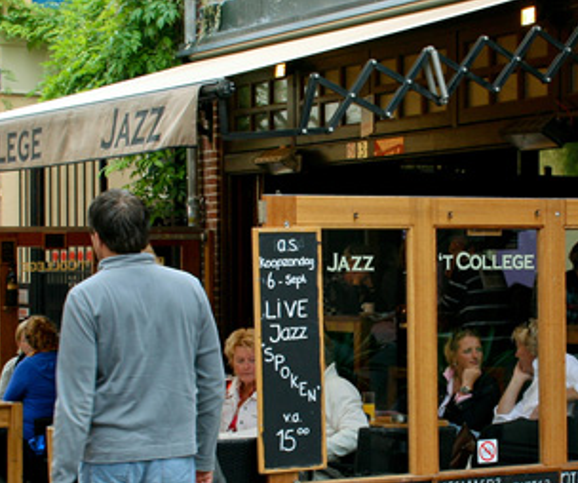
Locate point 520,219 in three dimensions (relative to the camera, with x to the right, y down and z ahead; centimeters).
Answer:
(106, -10, 653)

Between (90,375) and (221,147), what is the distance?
669 centimetres

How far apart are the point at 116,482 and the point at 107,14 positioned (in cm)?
779

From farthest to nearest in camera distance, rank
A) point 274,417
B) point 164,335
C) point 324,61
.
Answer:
point 324,61 > point 274,417 > point 164,335

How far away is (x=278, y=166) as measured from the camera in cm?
1044

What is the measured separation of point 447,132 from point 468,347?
2.80 m

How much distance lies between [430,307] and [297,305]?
2.17ft

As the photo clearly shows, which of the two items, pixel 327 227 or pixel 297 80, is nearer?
pixel 327 227

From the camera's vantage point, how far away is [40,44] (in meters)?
14.4

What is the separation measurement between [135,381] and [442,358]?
2.03 m

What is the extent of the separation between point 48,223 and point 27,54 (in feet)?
5.81

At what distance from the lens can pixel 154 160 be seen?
1172cm

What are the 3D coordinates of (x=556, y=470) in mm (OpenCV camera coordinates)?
(1240, 1065, 6553)

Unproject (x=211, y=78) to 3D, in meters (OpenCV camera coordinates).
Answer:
(-0.40, -0.84, 7.29)

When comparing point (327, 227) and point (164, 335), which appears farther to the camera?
point (327, 227)

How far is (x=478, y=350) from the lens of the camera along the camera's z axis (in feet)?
21.4

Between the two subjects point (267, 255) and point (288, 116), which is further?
point (288, 116)

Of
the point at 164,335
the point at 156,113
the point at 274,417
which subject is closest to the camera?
the point at 164,335

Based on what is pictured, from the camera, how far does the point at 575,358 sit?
674 centimetres

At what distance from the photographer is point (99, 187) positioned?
45.5 ft

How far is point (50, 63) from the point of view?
1396 centimetres

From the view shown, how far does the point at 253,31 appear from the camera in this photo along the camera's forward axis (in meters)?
10.6

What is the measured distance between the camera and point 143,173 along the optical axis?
11.9m
